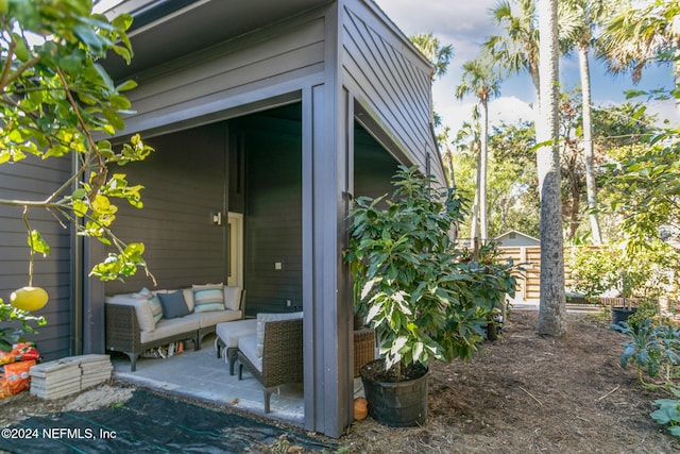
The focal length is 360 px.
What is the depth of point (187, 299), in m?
4.89
